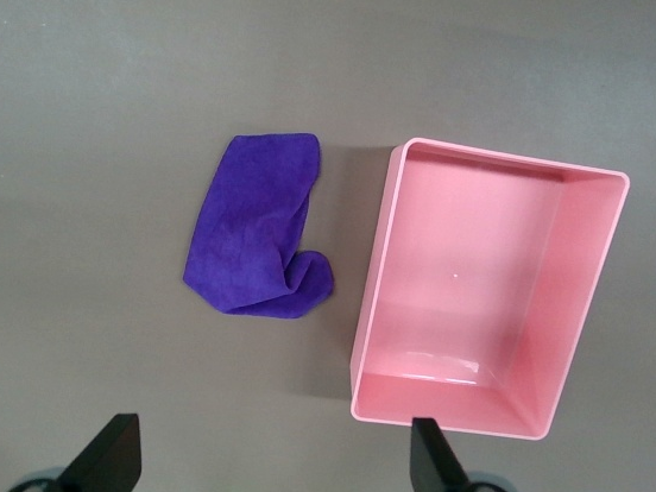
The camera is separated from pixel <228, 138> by 21.5 in.
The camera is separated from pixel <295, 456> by 25.7 in.
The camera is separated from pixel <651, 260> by 24.2 in.
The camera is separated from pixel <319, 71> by 21.1 in.
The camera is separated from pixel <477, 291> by 23.8 in.
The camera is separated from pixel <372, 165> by 22.2 in.
